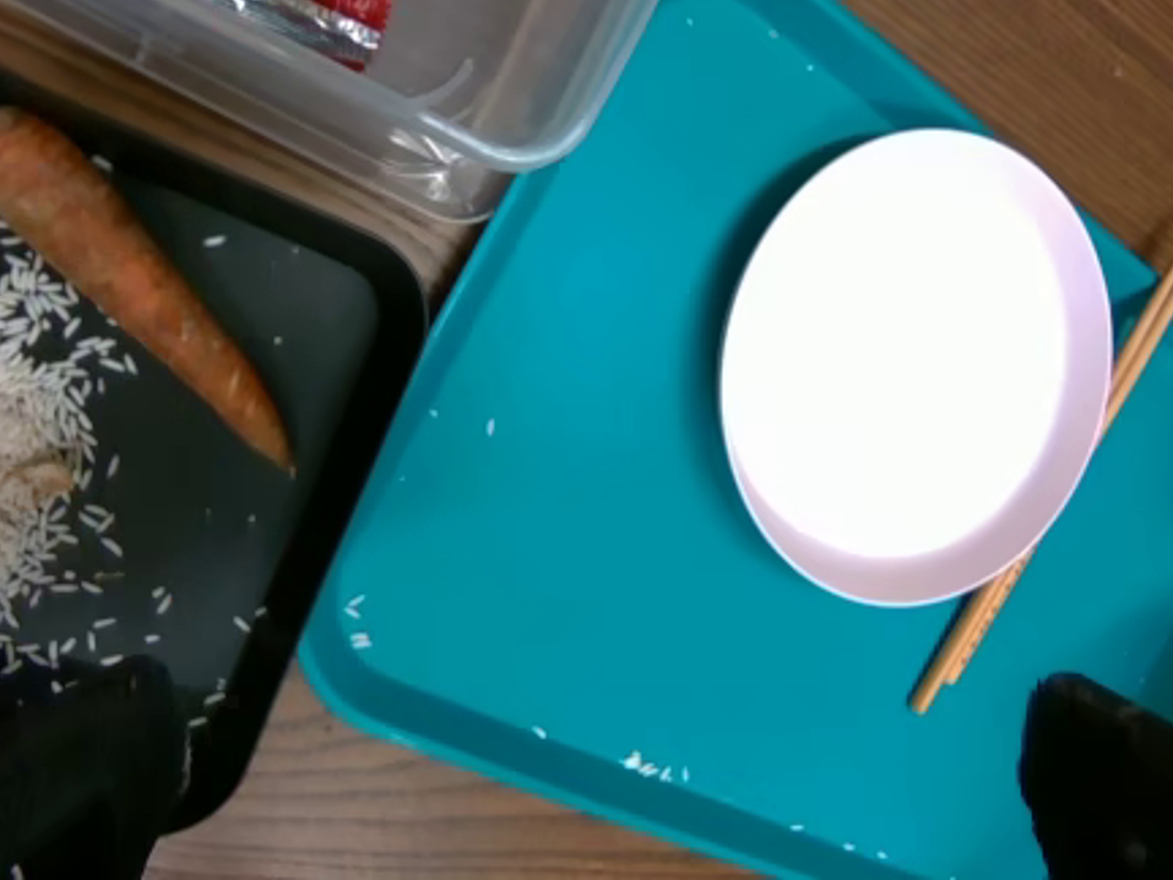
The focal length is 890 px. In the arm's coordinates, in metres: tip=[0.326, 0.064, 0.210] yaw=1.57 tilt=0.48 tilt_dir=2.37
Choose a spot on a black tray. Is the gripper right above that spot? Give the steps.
Black tray: at (232, 528)
Where the gripper would land: (390, 425)
Offset right in the image ≈ -0.050 m
Offset up in the image ≈ -0.033 m
Image right, in the arm's axes = (cos(yaw), sin(yaw)) = (cos(1.57), sin(1.57)) = (0.001, 1.000)
Image up, in the arm's axes = (-sin(yaw), cos(yaw)) = (-1.000, 0.001)
Move = offset right × image right + offset up × image up = -0.050 × (0.001, 1.000) + (-0.033) × (-1.000, 0.001) = (0.033, -0.050) m
Goal = tip + move = (0.326, 0.064) + (0.033, -0.050) = (0.359, 0.014) m
Distance to move = √(0.033² + (-0.050)²) = 0.060 m
Lined up (within 0.02 m)? 0.060 ≥ 0.02, so no
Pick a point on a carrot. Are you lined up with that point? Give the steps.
Carrot: at (44, 188)
Where the gripper would land: (390, 425)
Offset right in the image ≈ -0.091 m
Offset up in the image ≈ 0.070 m
Image right, in the arm's axes = (cos(yaw), sin(yaw)) = (cos(1.57), sin(1.57)) = (0.001, 1.000)
Image up, in the arm's axes = (-sin(yaw), cos(yaw)) = (-1.000, 0.001)
Move = offset right × image right + offset up × image up = -0.091 × (0.001, 1.000) + 0.070 × (-1.000, 0.001) = (-0.070, -0.091) m
Goal = tip + move = (0.326, 0.064) + (-0.070, -0.091) = (0.256, -0.027) m
Distance to move = √((-0.070)² + (-0.091)²) = 0.115 m
Lined up (within 0.02 m)? 0.115 ≥ 0.02, so no
